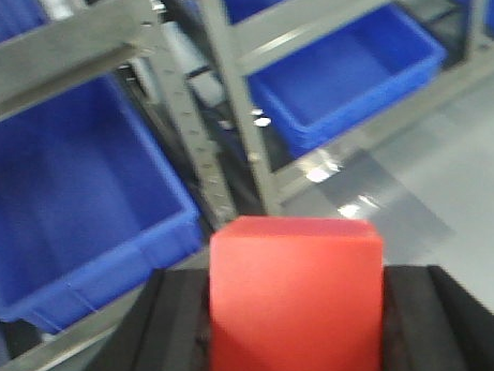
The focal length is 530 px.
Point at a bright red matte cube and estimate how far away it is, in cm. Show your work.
Pixel: (295, 317)
Edge pixels: (209, 311), (382, 314)
Apparent size = sqrt((382 - 209)^2 + (314 - 311)^2) = 173 px
Actual size ≈ 3.4 cm
Depth = focal length * actual size / apparent size = 530 * 3.4 / 173 = 10.4 cm
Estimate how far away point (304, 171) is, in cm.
125.5
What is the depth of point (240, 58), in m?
0.999
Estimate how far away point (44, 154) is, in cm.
127.6
